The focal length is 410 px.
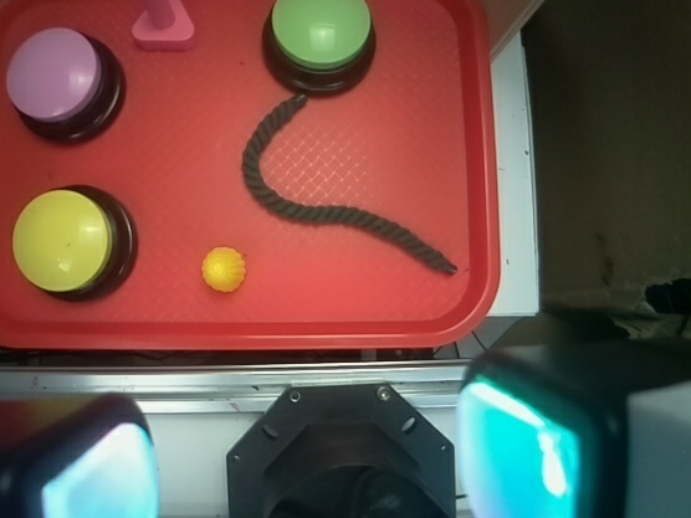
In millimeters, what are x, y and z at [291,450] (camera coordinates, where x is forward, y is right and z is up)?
(242, -32, -116)

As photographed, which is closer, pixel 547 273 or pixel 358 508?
pixel 358 508

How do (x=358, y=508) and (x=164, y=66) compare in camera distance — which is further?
(x=164, y=66)

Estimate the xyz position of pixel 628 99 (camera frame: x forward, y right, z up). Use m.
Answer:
(0.281, 0.194, 0.109)

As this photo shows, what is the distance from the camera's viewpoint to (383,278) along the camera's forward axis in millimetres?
299

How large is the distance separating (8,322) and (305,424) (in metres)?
0.225

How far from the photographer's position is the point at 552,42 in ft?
1.046

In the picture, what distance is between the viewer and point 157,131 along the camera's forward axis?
0.287 metres

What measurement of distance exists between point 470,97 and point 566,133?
0.257ft

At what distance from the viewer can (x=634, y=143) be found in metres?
0.281

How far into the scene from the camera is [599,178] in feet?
1.004

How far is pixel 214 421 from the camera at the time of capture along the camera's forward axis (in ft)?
0.892

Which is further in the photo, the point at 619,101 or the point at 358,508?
the point at 619,101

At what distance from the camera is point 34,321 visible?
26.8 centimetres

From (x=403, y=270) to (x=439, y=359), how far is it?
0.227 feet

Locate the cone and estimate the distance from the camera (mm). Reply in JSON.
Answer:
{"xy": [226, 270], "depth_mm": 264}

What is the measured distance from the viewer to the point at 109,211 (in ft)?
0.863

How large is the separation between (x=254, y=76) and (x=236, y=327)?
0.184 meters
